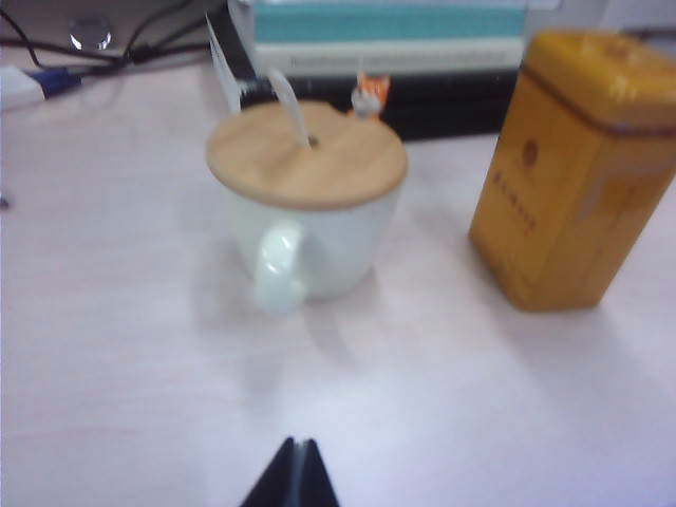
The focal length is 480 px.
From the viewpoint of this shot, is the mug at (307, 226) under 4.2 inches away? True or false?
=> false
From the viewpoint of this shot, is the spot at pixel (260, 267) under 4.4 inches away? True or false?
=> false
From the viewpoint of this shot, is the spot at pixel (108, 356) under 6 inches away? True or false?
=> false
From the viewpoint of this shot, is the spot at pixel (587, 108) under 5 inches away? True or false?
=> false
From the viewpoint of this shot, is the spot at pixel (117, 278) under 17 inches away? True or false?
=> true
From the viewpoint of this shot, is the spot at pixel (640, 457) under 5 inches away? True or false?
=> false
